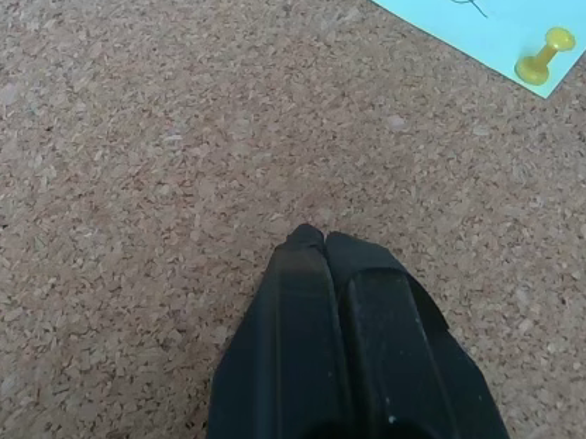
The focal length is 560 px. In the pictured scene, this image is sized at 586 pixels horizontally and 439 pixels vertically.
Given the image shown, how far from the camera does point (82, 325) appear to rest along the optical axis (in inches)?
3.84

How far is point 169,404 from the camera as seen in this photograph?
0.303 ft

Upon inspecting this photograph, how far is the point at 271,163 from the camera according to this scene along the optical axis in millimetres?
117

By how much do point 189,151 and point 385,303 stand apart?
0.06m

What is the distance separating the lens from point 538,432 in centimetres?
9.4

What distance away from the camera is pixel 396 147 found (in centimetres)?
12.1

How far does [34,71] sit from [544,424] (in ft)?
0.42

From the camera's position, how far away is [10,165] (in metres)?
0.11

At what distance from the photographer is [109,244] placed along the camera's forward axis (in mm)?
105

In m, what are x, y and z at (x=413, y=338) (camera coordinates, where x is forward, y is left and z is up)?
(0.067, -0.014, -0.014)

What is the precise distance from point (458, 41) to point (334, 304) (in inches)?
3.69

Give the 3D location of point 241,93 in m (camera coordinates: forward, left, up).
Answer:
(0.126, 0.012, 0.029)

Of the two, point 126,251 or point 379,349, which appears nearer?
point 379,349

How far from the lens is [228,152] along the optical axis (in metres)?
0.12

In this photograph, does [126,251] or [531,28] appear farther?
[531,28]

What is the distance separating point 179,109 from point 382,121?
45 mm

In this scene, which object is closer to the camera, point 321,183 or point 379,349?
point 379,349

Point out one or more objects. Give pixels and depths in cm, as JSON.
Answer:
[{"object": "yellow pushpin", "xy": [545, 54], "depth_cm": 13.0}]
